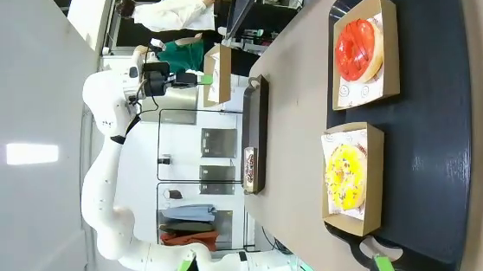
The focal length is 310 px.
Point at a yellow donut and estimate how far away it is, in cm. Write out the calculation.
Pixel: (347, 165)
Endpoints: (346, 145), (346, 209)
Size in pixels = 209 − 145 = 64 px
Physical size ≈ 8.7 cm
Distance = focal length × physical size ÷ size in pixels = 310 × 8.7 ÷ 64 = 42.1 cm
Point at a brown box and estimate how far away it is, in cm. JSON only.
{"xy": [222, 79], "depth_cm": 68.6}
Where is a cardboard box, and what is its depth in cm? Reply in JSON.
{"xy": [358, 227], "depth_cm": 39.2}
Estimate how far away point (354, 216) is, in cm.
40.4
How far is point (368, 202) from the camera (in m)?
0.378
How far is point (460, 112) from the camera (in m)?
0.267
